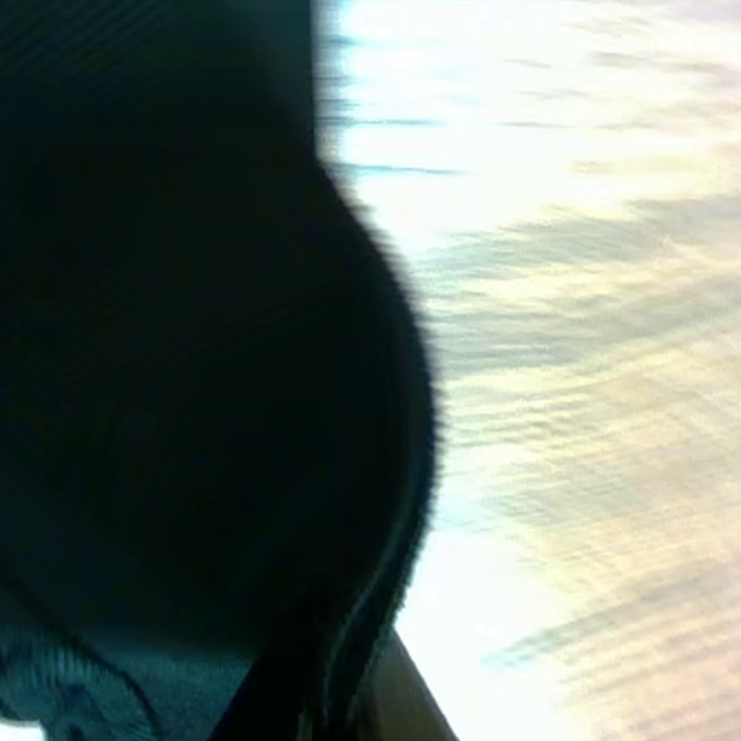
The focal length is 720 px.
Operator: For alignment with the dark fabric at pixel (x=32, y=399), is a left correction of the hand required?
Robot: Yes.
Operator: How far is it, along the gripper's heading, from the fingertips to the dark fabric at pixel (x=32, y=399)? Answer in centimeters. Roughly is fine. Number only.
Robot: 6
